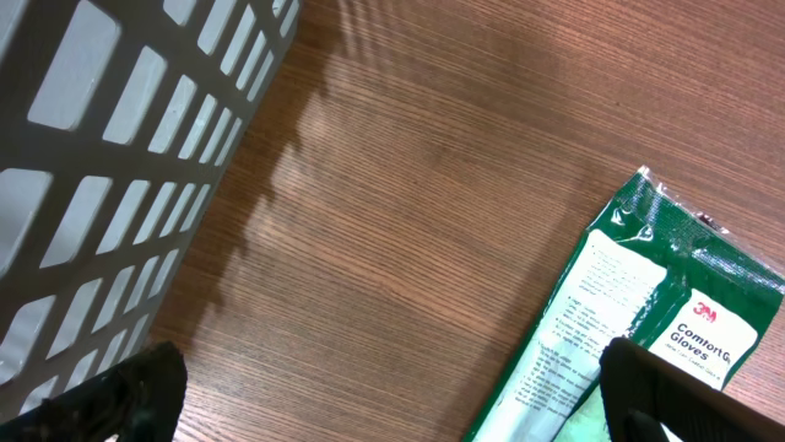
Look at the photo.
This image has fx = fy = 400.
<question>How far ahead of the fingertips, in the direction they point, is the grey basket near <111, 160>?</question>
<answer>In the gripper's forward direction, the gap from the tips to the grey basket near <111, 160> measures 3.4 cm.</answer>
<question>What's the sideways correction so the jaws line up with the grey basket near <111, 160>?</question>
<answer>The left-right offset of the grey basket near <111, 160> with respect to the end effector is 7.7 cm left.</answer>
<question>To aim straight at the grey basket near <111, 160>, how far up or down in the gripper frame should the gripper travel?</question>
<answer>To line the gripper up with the grey basket near <111, 160> in its own frame, it must move 4.0 cm up.</answer>
